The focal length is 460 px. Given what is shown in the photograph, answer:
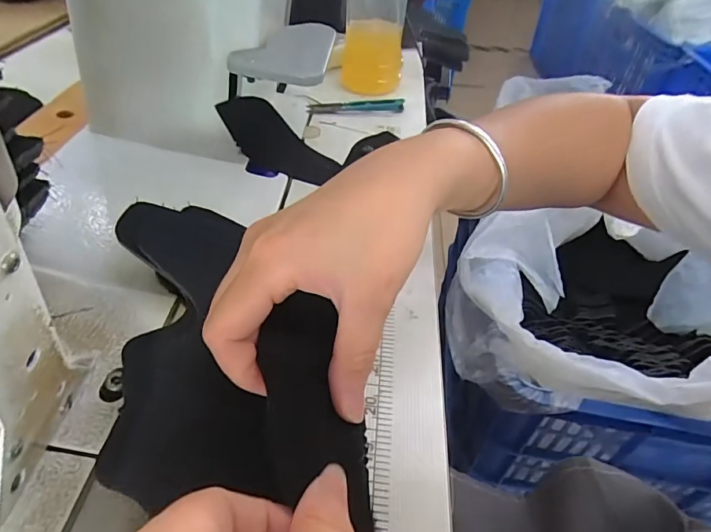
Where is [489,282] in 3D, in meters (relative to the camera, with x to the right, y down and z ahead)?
(0.155, 0.019, 0.546)

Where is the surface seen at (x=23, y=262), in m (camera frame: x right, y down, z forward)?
(-0.111, -0.001, 0.150)

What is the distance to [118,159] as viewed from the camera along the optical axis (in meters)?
0.375

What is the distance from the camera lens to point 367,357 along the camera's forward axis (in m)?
0.198

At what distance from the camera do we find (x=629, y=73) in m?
1.877

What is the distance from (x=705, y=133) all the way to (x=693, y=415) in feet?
0.977

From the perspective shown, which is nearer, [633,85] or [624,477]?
[624,477]

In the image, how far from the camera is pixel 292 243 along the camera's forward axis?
0.586 ft

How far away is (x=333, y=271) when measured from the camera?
18.5 cm

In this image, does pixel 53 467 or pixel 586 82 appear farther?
pixel 586 82

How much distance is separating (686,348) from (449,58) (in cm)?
56.6

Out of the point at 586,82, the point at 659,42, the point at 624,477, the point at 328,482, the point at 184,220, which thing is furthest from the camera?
the point at 659,42

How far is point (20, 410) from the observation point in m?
0.172

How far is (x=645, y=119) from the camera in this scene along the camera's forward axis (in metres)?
0.295

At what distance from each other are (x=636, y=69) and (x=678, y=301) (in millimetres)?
1579

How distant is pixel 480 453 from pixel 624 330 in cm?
29.9

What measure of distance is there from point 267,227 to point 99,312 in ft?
0.422

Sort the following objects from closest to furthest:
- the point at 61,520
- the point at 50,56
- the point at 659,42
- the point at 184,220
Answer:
the point at 61,520 < the point at 184,220 < the point at 50,56 < the point at 659,42

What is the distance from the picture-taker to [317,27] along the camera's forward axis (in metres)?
0.402

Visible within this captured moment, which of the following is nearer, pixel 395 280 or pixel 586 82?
pixel 395 280

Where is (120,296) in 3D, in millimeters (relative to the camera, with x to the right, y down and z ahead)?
(-135, 17, 261)

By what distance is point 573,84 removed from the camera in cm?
85.4
